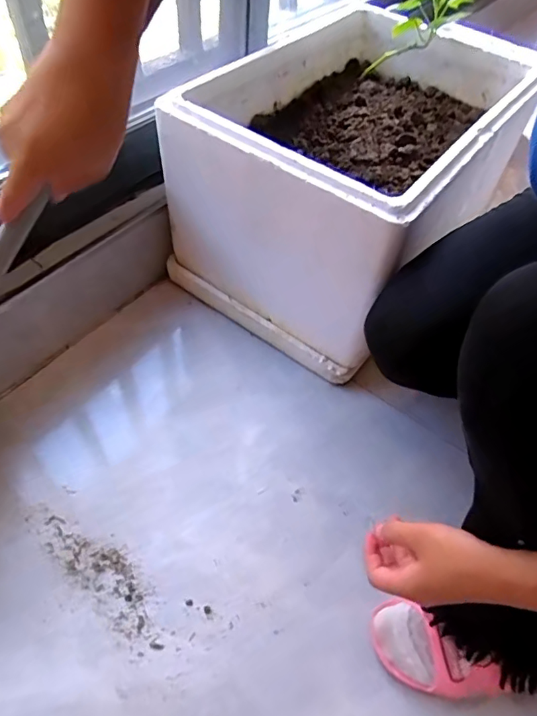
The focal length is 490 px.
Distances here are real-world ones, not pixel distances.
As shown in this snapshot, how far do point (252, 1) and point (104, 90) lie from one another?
553mm

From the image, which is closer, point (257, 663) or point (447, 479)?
point (257, 663)

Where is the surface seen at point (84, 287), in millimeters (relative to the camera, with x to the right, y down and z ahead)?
(-249, -96, 663)

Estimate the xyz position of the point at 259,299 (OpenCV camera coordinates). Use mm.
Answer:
(-12, -85, 698)

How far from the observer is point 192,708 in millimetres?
479

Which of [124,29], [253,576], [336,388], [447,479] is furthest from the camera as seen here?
[336,388]

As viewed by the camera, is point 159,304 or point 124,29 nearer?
point 124,29

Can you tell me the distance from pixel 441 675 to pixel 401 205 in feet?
1.496

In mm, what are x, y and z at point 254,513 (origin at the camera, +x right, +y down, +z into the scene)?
(-16, 184, 587)

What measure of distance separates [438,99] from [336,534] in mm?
692

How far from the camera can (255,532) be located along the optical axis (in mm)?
575

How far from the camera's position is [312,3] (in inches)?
41.18

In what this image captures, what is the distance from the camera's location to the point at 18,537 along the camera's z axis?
0.555m

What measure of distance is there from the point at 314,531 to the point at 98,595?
0.242 m

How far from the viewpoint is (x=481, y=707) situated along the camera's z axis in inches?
19.23

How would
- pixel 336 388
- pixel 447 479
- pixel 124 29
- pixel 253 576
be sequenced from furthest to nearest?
pixel 336 388 > pixel 447 479 > pixel 253 576 > pixel 124 29

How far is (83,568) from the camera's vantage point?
540 millimetres

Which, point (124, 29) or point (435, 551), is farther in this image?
point (435, 551)

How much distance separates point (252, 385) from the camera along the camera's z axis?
0.688 meters

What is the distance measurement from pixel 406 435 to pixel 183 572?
32.7 centimetres

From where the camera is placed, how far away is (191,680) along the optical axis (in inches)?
19.28

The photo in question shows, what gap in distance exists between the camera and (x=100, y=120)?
0.301 m

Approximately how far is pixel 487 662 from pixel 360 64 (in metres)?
0.905
